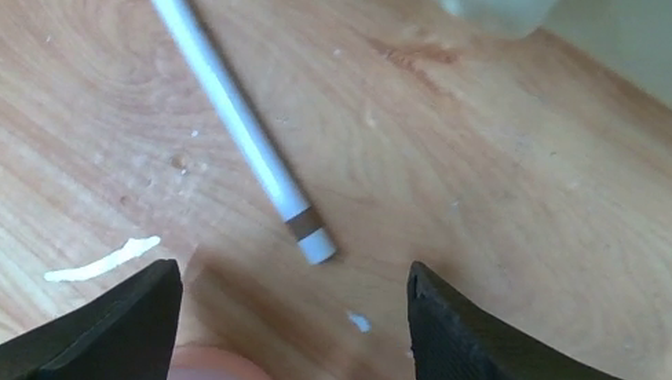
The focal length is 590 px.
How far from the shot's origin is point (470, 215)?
6.13 inches

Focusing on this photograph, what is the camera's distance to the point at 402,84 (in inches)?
6.10

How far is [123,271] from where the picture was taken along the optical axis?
0.16 meters

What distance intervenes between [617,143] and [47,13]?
0.15 metres

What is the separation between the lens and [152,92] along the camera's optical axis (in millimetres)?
157

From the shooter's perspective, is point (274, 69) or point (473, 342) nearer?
point (473, 342)

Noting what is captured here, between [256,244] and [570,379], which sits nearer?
[570,379]

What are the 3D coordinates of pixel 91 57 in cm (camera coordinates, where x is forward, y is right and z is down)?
(15.7, -6.6, -3.6)

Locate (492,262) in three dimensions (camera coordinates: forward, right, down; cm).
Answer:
(15.6, 4.1, 1.9)

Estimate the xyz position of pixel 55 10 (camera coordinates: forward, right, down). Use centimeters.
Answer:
(15.7, -7.6, -4.9)

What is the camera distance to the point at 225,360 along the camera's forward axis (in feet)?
0.51

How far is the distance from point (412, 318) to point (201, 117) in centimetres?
7.5

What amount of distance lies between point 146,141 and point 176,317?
48 millimetres

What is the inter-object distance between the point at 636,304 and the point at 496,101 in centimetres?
6.4

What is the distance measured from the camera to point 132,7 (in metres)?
0.16

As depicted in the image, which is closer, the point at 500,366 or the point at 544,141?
the point at 500,366

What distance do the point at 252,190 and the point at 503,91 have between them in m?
0.07

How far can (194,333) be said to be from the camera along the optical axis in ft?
0.52

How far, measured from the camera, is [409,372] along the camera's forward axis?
0.16 m

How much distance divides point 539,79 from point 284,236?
0.254 ft

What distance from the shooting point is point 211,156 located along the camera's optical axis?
15.7cm
